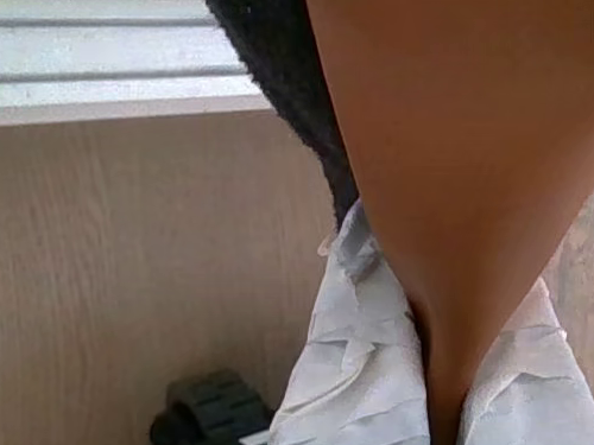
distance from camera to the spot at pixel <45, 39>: 62.7 centimeters
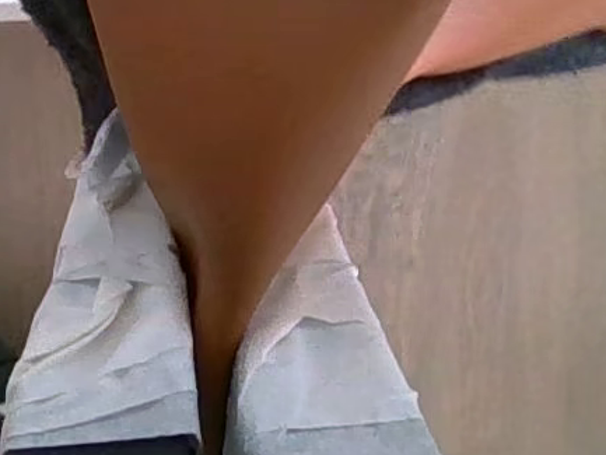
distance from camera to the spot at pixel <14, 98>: 76.2 centimeters
